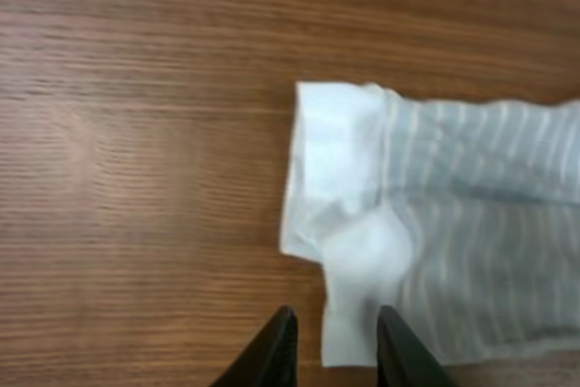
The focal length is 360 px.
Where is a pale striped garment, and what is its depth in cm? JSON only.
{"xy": [532, 191], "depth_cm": 16.0}
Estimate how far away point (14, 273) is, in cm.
13.3
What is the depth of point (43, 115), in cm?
13.0
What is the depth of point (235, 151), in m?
0.14
